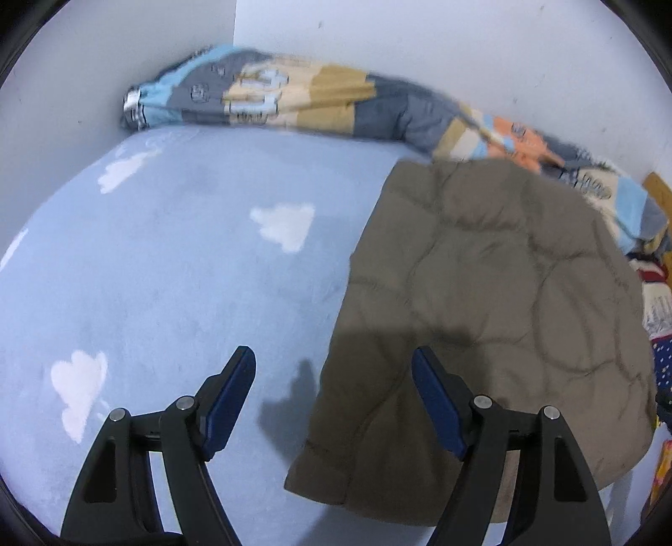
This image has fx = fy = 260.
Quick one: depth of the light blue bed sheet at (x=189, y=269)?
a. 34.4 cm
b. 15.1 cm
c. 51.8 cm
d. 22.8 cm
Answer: d
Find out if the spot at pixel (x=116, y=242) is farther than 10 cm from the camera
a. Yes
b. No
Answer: a
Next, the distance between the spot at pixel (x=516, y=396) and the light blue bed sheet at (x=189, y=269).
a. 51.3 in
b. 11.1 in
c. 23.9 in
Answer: b
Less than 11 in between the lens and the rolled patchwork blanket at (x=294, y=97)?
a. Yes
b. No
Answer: b
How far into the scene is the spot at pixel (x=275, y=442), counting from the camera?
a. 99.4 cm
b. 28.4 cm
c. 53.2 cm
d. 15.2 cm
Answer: d
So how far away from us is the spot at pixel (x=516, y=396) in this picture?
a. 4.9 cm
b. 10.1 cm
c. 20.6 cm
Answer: b
